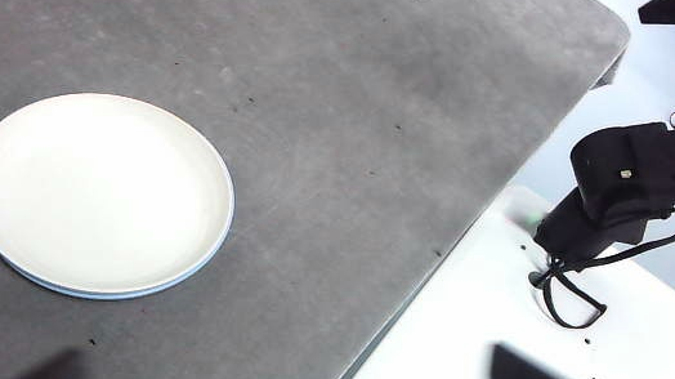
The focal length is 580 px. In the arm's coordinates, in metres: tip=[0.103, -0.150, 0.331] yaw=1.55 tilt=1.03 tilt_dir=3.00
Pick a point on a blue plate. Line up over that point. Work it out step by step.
Blue plate: at (204, 262)
Going straight down, the gripper lands: below the image
Error right in the image ≈ -0.010 m
Error up in the image ≈ 0.215 m
Image right, in the arm's axes = (cos(yaw), sin(yaw)) = (cos(1.55), sin(1.55)) = (0.021, 1.000)
Image up, in the arm's axes = (-sin(yaw), cos(yaw)) = (-1.000, 0.021)
Move = error right × image right + error up × image up = -0.010 × (0.021, 1.000) + 0.215 × (-1.000, 0.021) = (-0.215, -0.005) m
Target = tip + move = (0.103, -0.150) + (-0.215, -0.005) = (-0.112, -0.155) m
Length of the move = √((-0.215)² + (-0.005)²) = 0.215 m
Lined up already (within 0.02 m)? 0.215 ≥ 0.02, so no
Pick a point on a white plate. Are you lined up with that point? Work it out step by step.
White plate: at (98, 192)
Going straight down, the gripper lands: below the image
Error right in the image ≈ -0.106 m
Error up in the image ≈ 0.272 m
Image right, in the arm's axes = (cos(yaw), sin(yaw)) = (cos(1.55), sin(1.55)) = (0.021, 1.000)
Image up, in the arm's axes = (-sin(yaw), cos(yaw)) = (-1.000, 0.021)
Move = error right × image right + error up × image up = -0.106 × (0.021, 1.000) + 0.272 × (-1.000, 0.021) = (-0.274, -0.100) m
Target = tip + move = (0.103, -0.150) + (-0.274, -0.100) = (-0.171, -0.250) m
Length of the move = √((-0.274)² + (-0.100)²) = 0.292 m
Lined up (within 0.02 m)? 0.292 ≥ 0.02, so no
